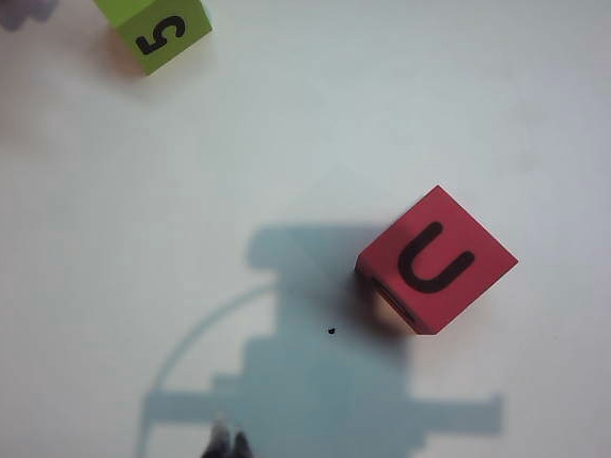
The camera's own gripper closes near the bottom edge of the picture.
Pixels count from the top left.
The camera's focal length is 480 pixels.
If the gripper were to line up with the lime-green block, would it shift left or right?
Left.
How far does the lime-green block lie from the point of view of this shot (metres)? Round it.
About 0.28 m.
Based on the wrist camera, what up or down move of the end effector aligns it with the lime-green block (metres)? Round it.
0.05 m up.
